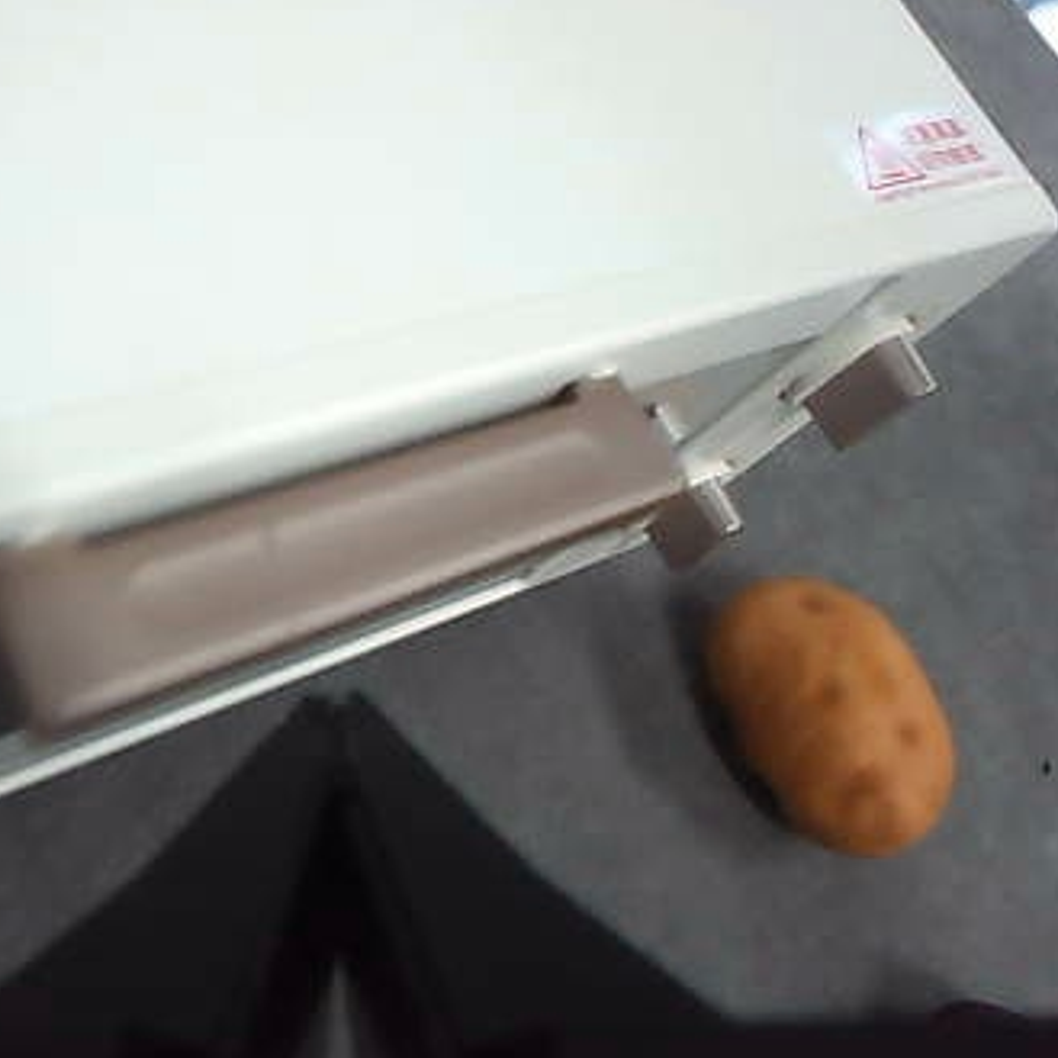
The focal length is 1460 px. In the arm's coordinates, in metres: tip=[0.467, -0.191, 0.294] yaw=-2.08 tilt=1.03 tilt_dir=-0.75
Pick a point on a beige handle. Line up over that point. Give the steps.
Beige handle: at (310, 554)
Going straight down, the gripper lands at: (129, 1011)
Offset right in the picture: about 0.026 m
Offset up in the picture: about 0.075 m
Picture right, in the arm's axes = (cos(yaw), sin(yaw)) = (cos(-2.08), sin(-2.08)) = (-0.487, -0.873)
Picture up, in the arm's axes = (-sin(yaw), cos(yaw)) = (0.873, -0.487)
Move = offset right * picture right + offset up * picture up = 0.026 * (-0.487, -0.873) + 0.075 * (0.873, -0.487) = (0.053, -0.059) m
Target = tip + move = (0.467, -0.191) + (0.053, -0.059) = (0.520, -0.250) m
Distance to move = sqrt(0.053^2 + (-0.059)^2) = 0.079 m
Already lined up (within 0.02 m)? 0.079 >= 0.02, so no
